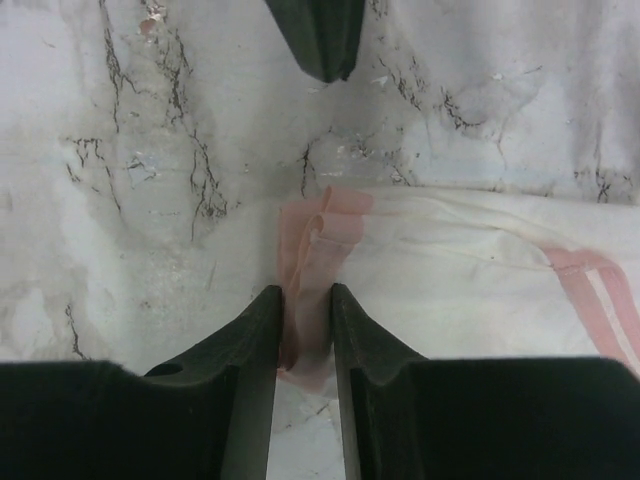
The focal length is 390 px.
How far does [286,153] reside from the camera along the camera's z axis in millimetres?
146

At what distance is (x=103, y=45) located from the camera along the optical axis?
0.133 metres

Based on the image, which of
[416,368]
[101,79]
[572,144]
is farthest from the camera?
[572,144]

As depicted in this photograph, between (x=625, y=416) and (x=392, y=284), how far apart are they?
125 mm

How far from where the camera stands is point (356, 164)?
149 millimetres

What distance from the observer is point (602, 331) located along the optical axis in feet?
0.538

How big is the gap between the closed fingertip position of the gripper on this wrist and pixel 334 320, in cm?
2.1

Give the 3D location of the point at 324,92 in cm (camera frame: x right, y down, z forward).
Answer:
(0.1, -5.5, 14.4)

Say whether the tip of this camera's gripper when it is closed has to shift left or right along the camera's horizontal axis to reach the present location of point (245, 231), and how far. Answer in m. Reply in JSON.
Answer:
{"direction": "left", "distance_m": 0.023}

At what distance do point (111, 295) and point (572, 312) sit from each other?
18.5 cm

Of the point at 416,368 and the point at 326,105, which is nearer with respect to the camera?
the point at 416,368

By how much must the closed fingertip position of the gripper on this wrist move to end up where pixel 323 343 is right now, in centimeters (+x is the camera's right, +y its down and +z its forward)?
(0.6, 1.9, 0.0)

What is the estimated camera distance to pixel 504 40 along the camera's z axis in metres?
0.148

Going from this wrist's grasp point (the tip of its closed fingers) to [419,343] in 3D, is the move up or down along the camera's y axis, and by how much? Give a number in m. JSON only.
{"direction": "down", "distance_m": 0.022}

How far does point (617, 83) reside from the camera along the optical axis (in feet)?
0.510

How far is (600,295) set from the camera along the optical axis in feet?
0.530

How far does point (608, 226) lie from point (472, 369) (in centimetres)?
16.8

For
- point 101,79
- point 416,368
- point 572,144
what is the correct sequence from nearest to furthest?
point 416,368
point 101,79
point 572,144

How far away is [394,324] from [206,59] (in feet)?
0.400

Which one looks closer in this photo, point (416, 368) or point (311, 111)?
point (416, 368)

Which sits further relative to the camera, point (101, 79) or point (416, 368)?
point (101, 79)

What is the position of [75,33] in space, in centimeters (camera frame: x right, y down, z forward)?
(-8.4, -7.1, 13.2)

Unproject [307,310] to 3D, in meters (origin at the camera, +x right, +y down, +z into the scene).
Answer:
(-0.006, 0.025, 0.146)

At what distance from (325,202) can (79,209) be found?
89 millimetres

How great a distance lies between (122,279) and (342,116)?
0.102m

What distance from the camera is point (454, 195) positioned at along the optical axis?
0.154 metres

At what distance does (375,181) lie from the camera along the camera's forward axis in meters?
0.151
